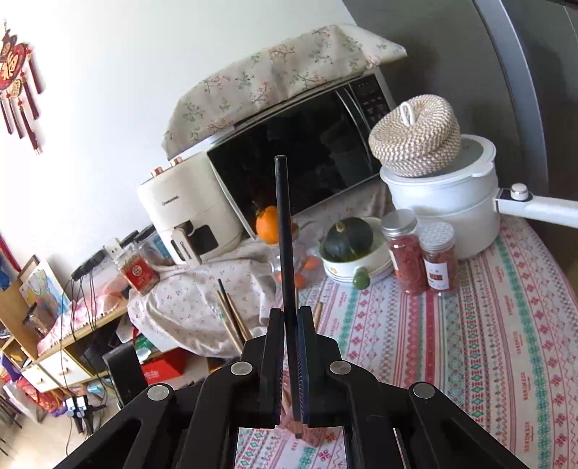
Of the woven lid at <414, 140> and the dark green squash at <347, 235>, nearest the camera position is the woven lid.
Seen from the camera, point <224, 104> lies at a depth of 50.8 centimetres.
Point <497, 195> appears at a camera distance of 35.9 centimetres.
Between point <371, 113> and point <100, 395>, the lens is nearest to point <371, 113>.
The additional distance from the camera to point <207, 260>, beyond point <306, 402>, is 66.0 centimetres.
